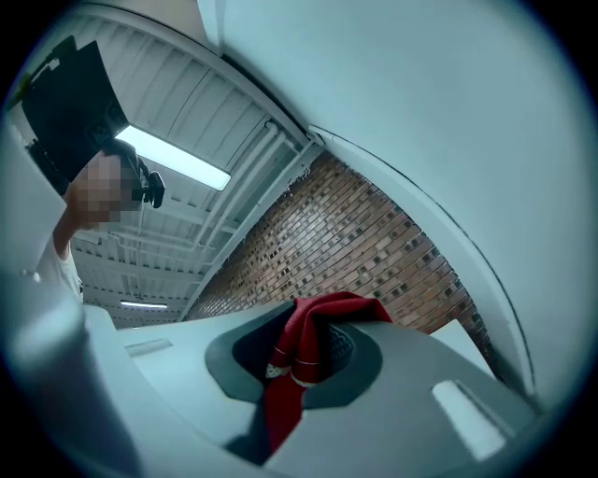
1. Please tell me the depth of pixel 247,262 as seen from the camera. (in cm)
~172.2 cm
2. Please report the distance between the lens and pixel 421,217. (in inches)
~24.3 in
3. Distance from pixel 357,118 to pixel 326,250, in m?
~0.891 m
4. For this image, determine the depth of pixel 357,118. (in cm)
~46.2 cm
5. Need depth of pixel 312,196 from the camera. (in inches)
~52.7 in
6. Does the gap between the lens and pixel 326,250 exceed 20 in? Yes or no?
yes
